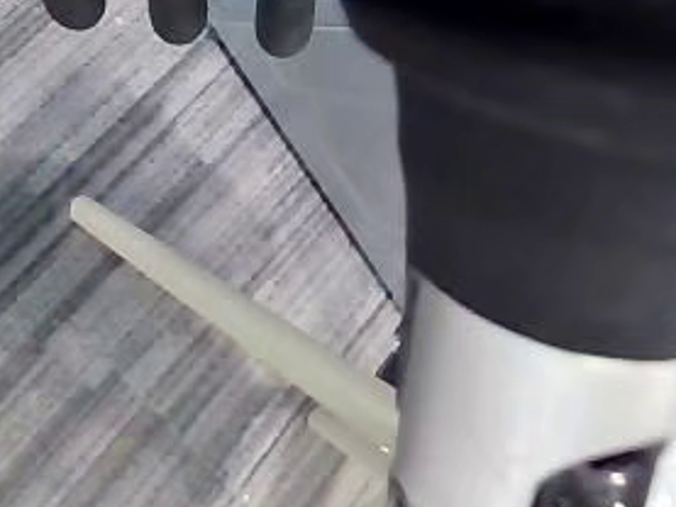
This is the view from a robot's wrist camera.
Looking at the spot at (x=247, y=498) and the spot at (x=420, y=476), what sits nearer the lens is the spot at (x=420, y=476).
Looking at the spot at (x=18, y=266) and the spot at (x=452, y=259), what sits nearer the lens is the spot at (x=452, y=259).
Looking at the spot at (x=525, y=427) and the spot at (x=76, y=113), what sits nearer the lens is the spot at (x=525, y=427).
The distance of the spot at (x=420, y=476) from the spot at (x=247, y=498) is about seventy-seven centimetres.
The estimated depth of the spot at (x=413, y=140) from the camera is seven centimetres.
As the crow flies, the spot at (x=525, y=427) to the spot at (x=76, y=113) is fifty-six centimetres.
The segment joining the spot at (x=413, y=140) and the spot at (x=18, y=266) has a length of fifty-seven centimetres.
